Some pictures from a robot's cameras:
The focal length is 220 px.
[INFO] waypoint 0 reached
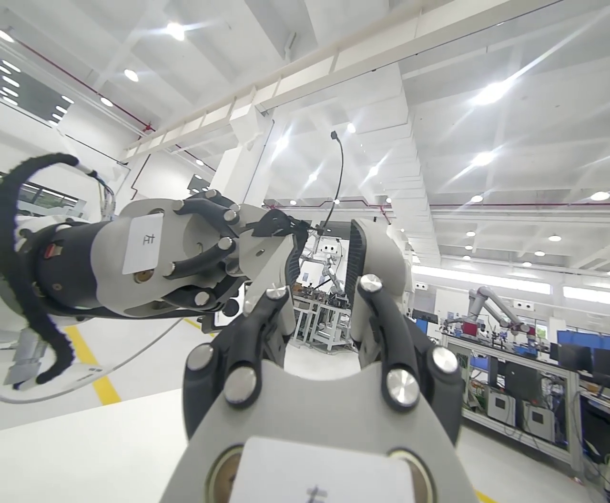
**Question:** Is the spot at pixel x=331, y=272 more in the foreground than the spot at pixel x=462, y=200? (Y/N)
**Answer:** Y

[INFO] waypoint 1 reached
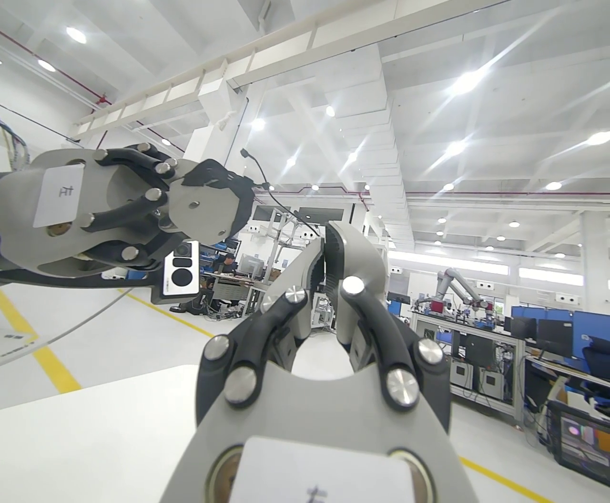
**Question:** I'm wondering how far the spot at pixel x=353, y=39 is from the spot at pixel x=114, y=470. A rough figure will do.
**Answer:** Estimated: 421 cm.

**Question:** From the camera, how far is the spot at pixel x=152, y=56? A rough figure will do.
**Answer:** The spot at pixel x=152, y=56 sits about 460 cm away.

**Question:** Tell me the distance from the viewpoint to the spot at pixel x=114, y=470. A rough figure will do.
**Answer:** Maybe 33 cm.

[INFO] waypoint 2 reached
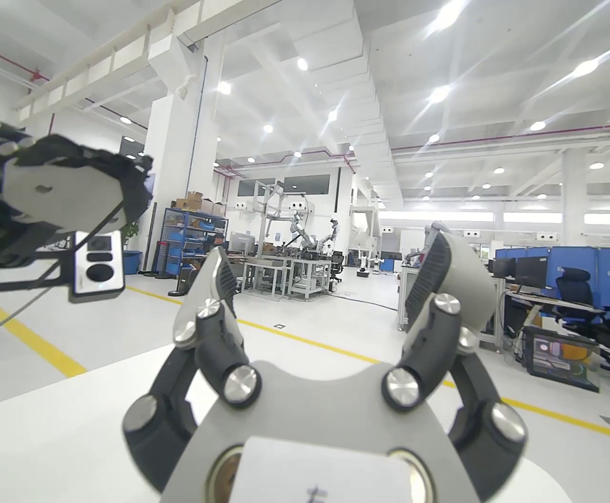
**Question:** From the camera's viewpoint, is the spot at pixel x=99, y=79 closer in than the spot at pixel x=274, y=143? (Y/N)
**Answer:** Y

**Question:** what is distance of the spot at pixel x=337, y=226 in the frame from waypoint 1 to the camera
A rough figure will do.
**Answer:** It's roughly 11 cm from the lens.

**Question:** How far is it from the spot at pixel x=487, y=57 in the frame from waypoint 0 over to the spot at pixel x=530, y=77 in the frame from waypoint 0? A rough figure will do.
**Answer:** Close to 71 cm.

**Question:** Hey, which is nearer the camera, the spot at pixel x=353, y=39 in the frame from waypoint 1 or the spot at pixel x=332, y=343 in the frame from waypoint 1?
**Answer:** The closer one is the spot at pixel x=353, y=39 in the frame from waypoint 1.

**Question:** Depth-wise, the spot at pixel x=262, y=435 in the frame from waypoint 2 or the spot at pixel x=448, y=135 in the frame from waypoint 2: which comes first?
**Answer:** Pretty sure it's the spot at pixel x=262, y=435 in the frame from waypoint 2.

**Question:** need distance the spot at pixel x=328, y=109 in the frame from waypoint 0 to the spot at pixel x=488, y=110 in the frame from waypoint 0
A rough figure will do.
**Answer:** ~289 cm

